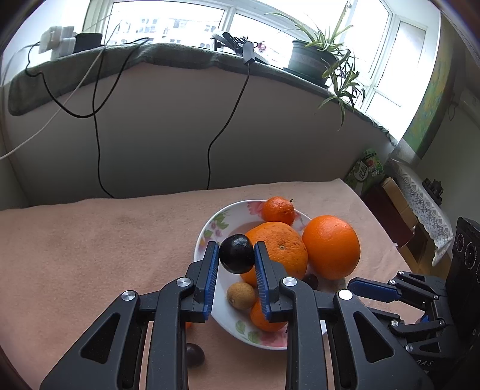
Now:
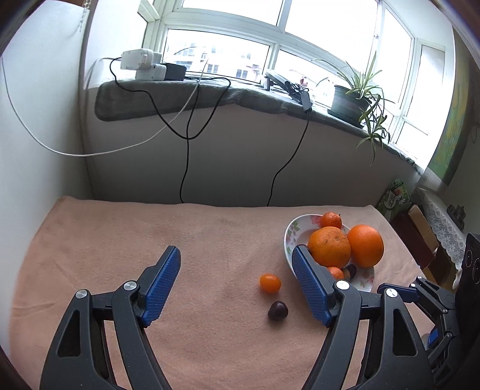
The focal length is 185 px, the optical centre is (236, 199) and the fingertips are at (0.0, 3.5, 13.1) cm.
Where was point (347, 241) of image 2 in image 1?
[301, 247]
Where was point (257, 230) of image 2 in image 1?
[169, 229]
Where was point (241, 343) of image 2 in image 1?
out of view
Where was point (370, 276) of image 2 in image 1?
[340, 287]
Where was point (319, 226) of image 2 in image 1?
[261, 218]
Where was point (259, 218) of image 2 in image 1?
[175, 210]
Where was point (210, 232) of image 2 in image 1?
[105, 238]
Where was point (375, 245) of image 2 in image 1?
[347, 251]
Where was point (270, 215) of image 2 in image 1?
[191, 204]
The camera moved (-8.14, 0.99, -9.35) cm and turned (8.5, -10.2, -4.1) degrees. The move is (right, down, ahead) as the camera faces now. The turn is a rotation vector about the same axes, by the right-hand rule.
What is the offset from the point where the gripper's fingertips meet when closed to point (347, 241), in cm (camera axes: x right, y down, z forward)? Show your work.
In image 1: (301, 247)
Lens distortion: too large to triangulate
Depth ≈ 23.4 cm
Right of the camera ≈ 16.5 cm
Down from the camera ≈ 6.2 cm
Offset = (right, down, depth) - fingertips = (16.5, 6.2, 23.4) - (0.0, 3.5, 13.1) = (16.5, 2.7, 10.3) cm
Between the fingers? no
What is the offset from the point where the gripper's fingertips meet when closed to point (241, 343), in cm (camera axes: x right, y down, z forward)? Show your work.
In image 1: out of view, so can't triangulate
Depth ≈ 15.8 cm
Right of the camera ≈ 0.5 cm
Down from the camera ≈ 15.8 cm
Offset = (right, down, depth) - fingertips = (0.5, 15.8, 15.8) - (0.0, 3.5, 13.1) = (0.5, 12.3, 2.7) cm
Between the fingers? no
